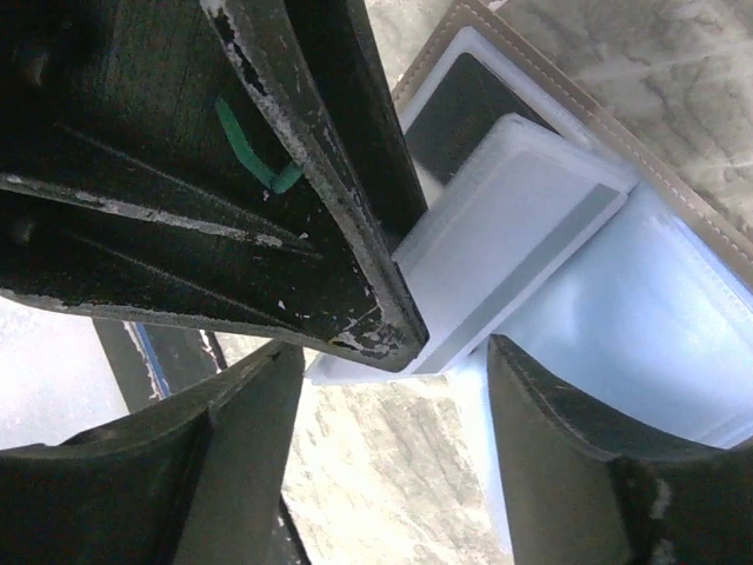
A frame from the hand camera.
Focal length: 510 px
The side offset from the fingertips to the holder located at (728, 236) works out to 91 mm right.
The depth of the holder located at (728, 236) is 137 mm.
